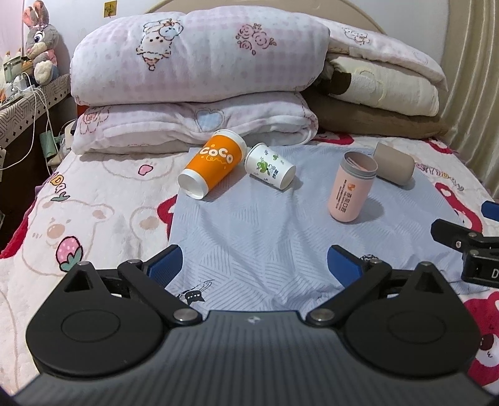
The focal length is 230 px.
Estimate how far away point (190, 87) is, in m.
0.451
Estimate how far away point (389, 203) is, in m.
0.422
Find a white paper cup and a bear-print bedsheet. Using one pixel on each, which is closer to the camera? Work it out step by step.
White paper cup: at (270, 170), depth ≈ 41.3 cm
Bear-print bedsheet: at (93, 218), depth ≈ 35.9 cm
Comparison: 35.9 < 41.3
Closer: bear-print bedsheet
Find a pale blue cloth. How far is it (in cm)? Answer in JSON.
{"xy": [265, 224], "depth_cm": 37.3}
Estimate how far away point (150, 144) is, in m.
0.505
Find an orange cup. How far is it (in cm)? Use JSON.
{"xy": [211, 163], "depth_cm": 40.3}
